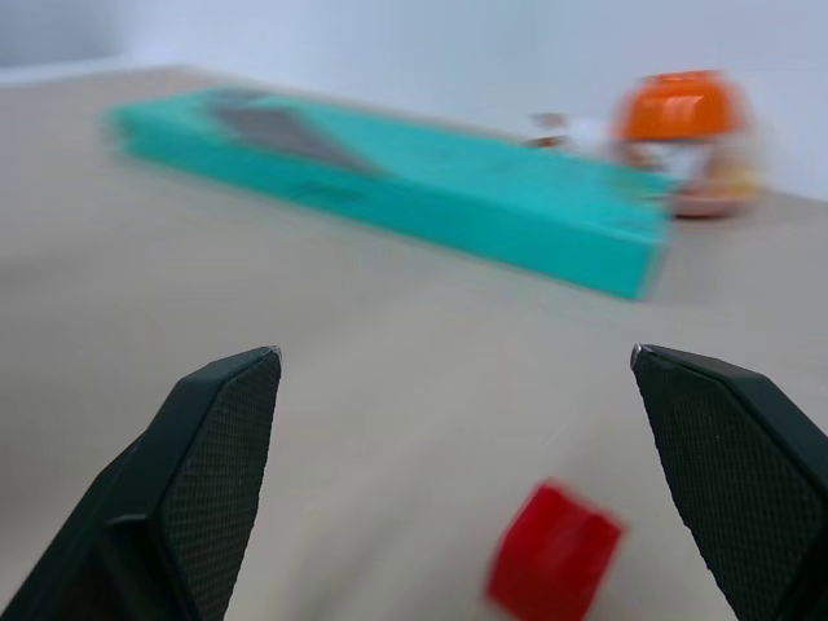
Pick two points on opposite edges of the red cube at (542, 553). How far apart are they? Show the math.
Physical span ~ 2.9 cm
Endpoints: (504, 535), (601, 581)
Span in the image = sqrt((601 - 504)**2 + (581 - 535)**2) = 107 px
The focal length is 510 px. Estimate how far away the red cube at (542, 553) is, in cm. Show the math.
Distance = focal length * physical span / span in the image = 510 * 2.9 / 107 = 13.8 cm
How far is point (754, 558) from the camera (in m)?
0.067
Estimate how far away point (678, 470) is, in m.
0.085
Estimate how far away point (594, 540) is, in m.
0.147
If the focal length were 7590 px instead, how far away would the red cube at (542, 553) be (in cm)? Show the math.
Distance = focal length * physical span / span in the image = 7590 * 2.9 / 107 = 205.7 cm
